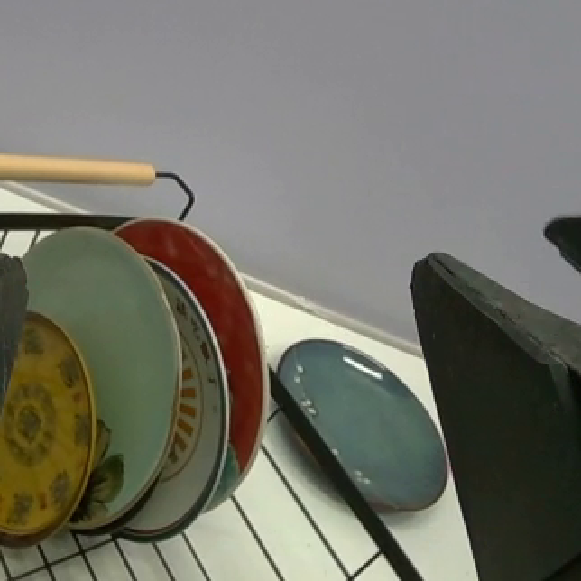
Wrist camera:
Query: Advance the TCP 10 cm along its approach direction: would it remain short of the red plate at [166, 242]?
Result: yes
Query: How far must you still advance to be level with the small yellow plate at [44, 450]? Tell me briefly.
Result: Approximately 7.3 cm.
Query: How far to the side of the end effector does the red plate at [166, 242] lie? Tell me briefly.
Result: About 5.0 cm left.
